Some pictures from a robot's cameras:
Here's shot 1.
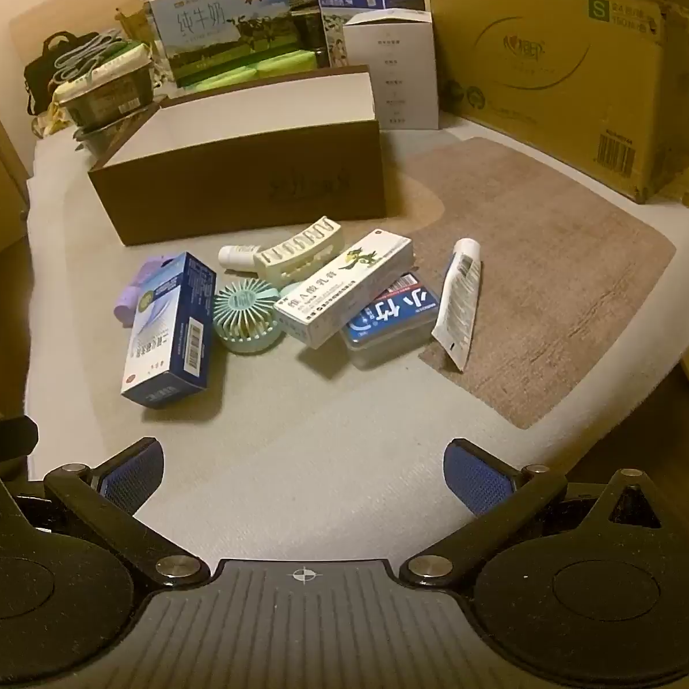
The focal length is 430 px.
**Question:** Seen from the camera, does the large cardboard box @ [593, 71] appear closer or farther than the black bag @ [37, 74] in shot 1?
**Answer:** closer

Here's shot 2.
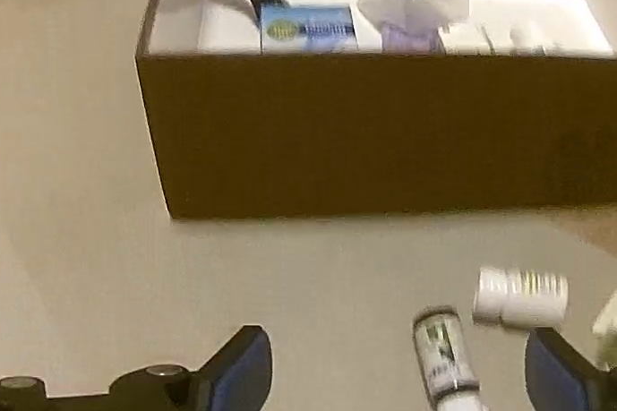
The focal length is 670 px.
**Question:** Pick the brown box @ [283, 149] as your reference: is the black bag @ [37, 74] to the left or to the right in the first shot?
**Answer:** left

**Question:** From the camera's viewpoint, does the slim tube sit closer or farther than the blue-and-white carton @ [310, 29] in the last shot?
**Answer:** closer

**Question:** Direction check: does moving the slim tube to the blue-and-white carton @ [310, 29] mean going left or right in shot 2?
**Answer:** left

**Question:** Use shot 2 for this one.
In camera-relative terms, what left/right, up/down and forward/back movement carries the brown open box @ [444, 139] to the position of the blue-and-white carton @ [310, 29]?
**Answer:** left: 84 millimeters, up: 80 millimeters, forward: 92 millimeters

